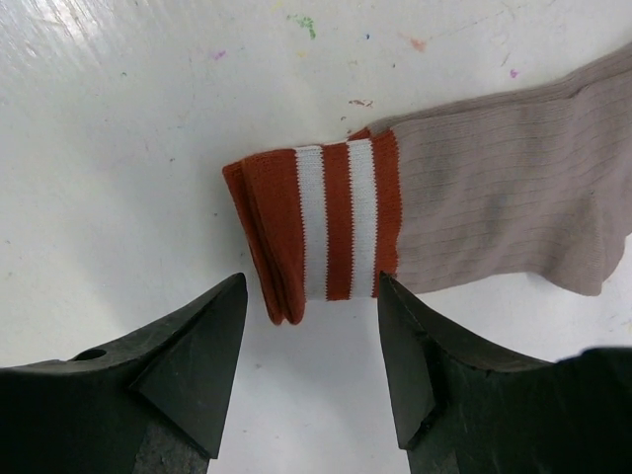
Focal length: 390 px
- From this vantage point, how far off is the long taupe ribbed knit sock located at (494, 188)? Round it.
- It's roughly 17 centimeters from the lens.
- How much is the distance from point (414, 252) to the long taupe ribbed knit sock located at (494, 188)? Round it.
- It's about 4 centimeters.
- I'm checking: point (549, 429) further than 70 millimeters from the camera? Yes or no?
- no
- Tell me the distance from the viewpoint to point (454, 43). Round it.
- About 14 centimeters.
